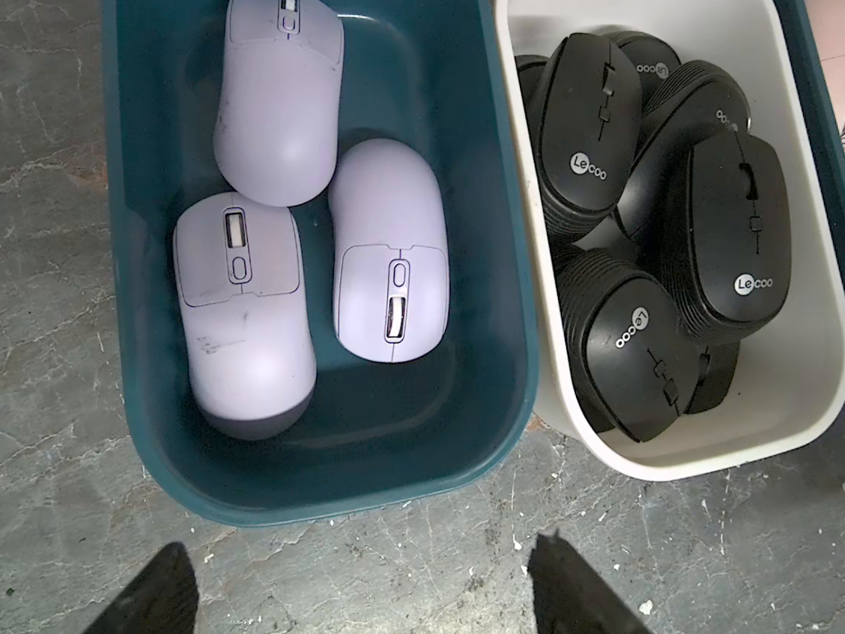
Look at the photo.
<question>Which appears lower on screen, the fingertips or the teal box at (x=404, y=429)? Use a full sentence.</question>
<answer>In the shot, the fingertips appear lower than the teal box at (x=404, y=429).</answer>
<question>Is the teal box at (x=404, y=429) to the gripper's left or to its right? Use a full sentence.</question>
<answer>To grasp the teal box at (x=404, y=429), the jaws have to slide right.</answer>
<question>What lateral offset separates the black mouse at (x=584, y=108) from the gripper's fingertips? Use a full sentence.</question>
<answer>Compared with the fingertips, the black mouse at (x=584, y=108) sits off to the side by 10.5 cm right.</answer>
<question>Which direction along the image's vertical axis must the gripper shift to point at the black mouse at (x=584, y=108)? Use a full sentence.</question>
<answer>In the wrist camera image, pointing straight at the black mouse at (x=584, y=108) requires the gripper to move up.</answer>
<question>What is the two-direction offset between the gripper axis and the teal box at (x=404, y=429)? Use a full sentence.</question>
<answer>In the gripper's own frame, pointing the fingers straight at the teal box at (x=404, y=429) calls for a shift of 2.0 cm right and 8.7 cm down.</answer>
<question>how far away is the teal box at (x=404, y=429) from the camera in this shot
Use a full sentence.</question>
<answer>From the lens, the teal box at (x=404, y=429) is about 25.9 cm away.</answer>
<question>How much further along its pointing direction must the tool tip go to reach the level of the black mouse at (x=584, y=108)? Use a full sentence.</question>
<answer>Along where the gripper points, the separation between its tips and the black mouse at (x=584, y=108) is 19.0 cm.</answer>
